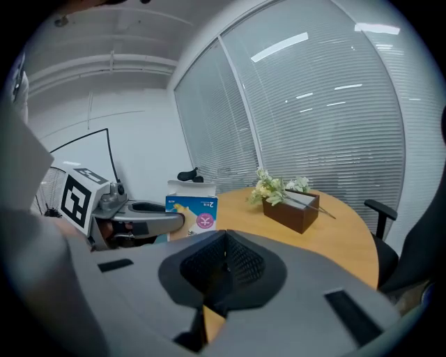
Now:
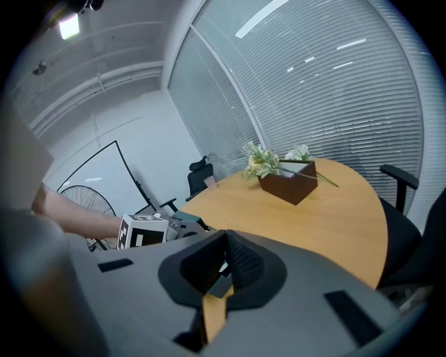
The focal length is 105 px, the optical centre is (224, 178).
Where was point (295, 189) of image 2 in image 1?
[304, 220]
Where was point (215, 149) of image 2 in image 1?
[208, 162]
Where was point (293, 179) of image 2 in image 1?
[305, 211]
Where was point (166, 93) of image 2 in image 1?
[171, 94]
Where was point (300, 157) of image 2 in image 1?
[301, 189]
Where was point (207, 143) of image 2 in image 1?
[201, 155]
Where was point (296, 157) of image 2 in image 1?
[297, 188]
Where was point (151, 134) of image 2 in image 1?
[145, 131]
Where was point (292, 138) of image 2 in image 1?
[290, 167]
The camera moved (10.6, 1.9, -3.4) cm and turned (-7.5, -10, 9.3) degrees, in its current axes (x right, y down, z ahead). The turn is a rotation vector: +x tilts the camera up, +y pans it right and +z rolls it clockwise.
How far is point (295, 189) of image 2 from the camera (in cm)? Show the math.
Same point in image 1: (304, 220)
Lens distortion: too large to triangulate
Estimated depth ≈ 26.8 cm
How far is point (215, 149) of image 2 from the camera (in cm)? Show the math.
Same point in image 1: (208, 162)
Lens distortion: small
With the camera's turn undone = (208, 162) rotated by (7.5, 10, -9.3) degrees = (223, 149)
Disparity in x = 223 − 215 = 8 px, too small to triangulate
Estimated depth ≈ 130.4 cm
